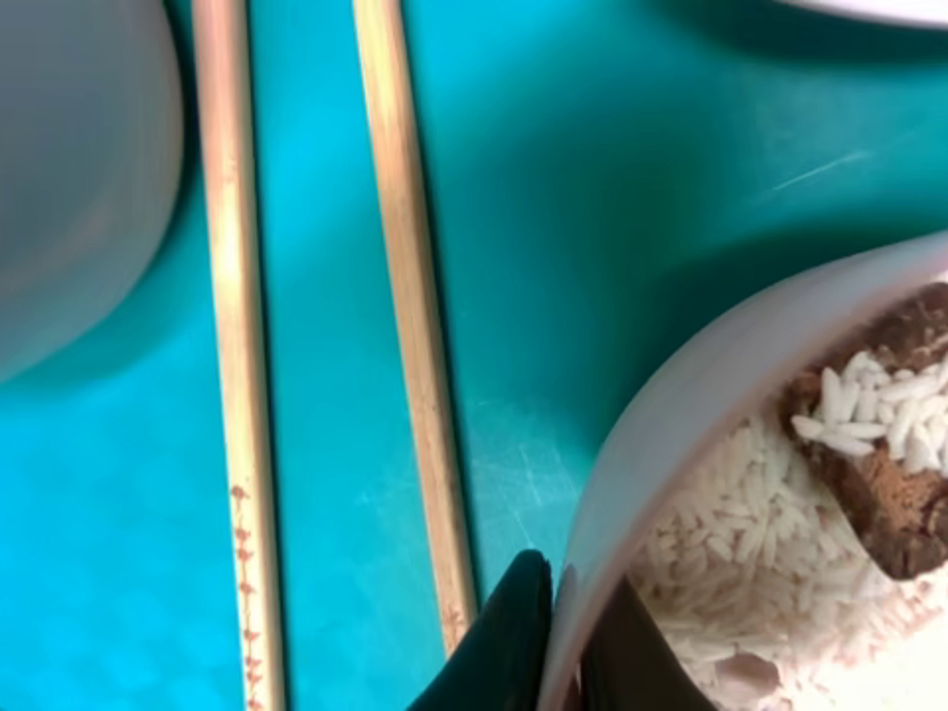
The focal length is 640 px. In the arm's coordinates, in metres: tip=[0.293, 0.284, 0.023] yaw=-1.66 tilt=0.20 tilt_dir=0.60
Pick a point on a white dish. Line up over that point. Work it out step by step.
White dish: at (56, 68)
Going straight down, the gripper lands at: (577, 510)
Offset right in the image ≈ -0.062 m
Offset up in the image ≈ 0.072 m
Image right, in the arm's axes = (cos(yaw), sin(yaw)) = (cos(-1.66), sin(-1.66)) = (-0.089, -0.996)
Image up, in the arm's axes = (-sin(yaw), cos(yaw)) = (0.996, -0.089)
Move = offset right * image right + offset up * image up = -0.062 * (-0.089, -0.996) + 0.072 * (0.996, -0.089) = (0.077, 0.055) m
New position = tip + move = (0.293, 0.284) + (0.077, 0.055) = (0.370, 0.339) m
Length of the move = sqrt(0.077^2 + 0.055^2) = 0.095 m
Already lined up (within 0.02 m)? 0.095 >= 0.02, so no
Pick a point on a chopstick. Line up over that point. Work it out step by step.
Chopstick: at (380, 28)
Going straight down, the gripper lands at: (577, 510)
Offset right in the image ≈ -0.031 m
Offset up in the image ≈ 0.081 m
Image right, in the arm's axes = (cos(yaw), sin(yaw)) = (cos(-1.66), sin(-1.66)) = (-0.089, -0.996)
Image up, in the arm's axes = (-sin(yaw), cos(yaw)) = (0.996, -0.089)
Move = offset right * image right + offset up * image up = -0.031 * (-0.089, -0.996) + 0.081 * (0.996, -0.089) = (0.083, 0.024) m
New position = tip + move = (0.293, 0.284) + (0.083, 0.024) = (0.376, 0.308) m
Length of the move = sqrt(0.083^2 + 0.024^2) = 0.086 m
Already lined up (within 0.02 m)? 0.086 >= 0.02, so no
